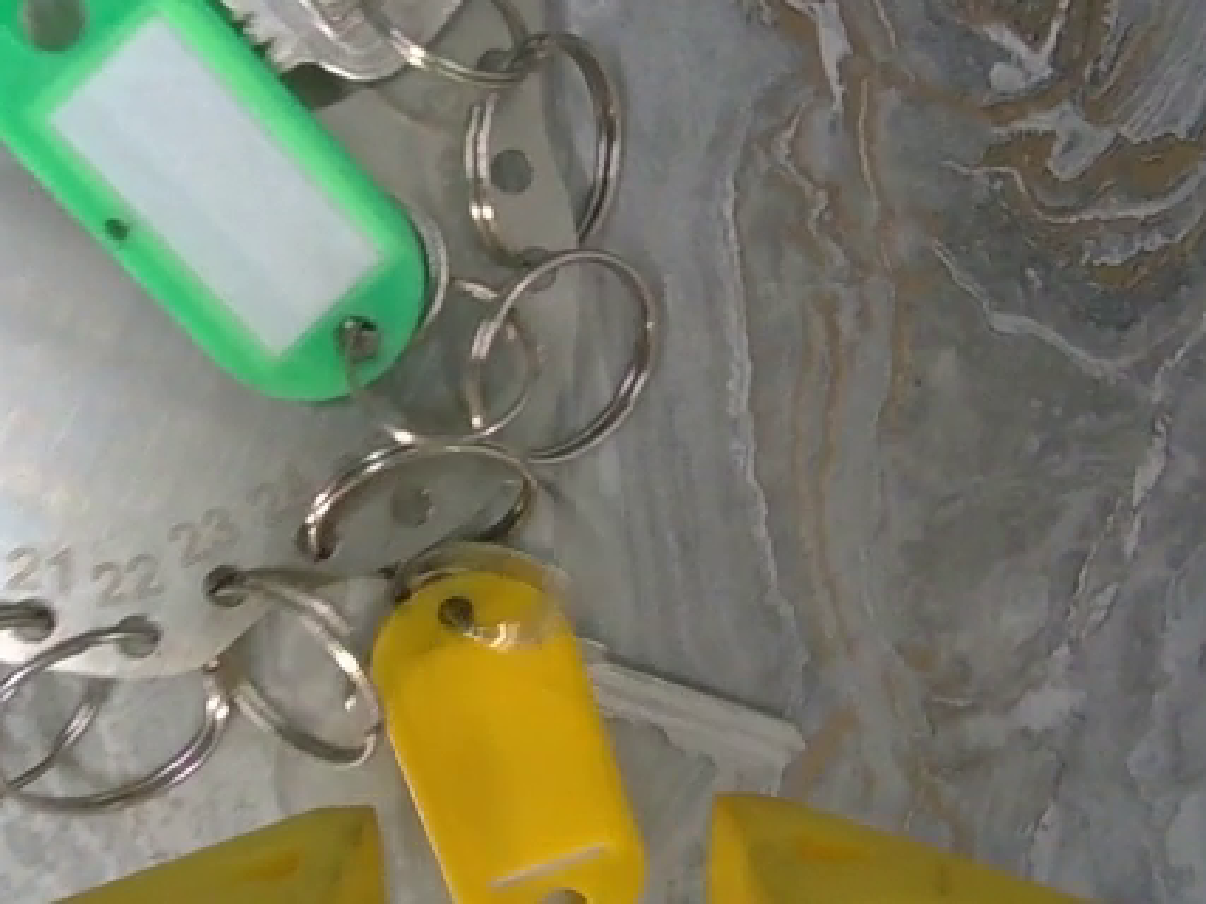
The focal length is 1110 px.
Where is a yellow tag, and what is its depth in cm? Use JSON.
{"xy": [509, 761], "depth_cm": 10.9}
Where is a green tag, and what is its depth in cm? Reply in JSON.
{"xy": [193, 185], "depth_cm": 10.0}
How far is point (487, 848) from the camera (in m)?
0.109
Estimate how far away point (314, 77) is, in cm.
11.0
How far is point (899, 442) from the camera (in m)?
0.128
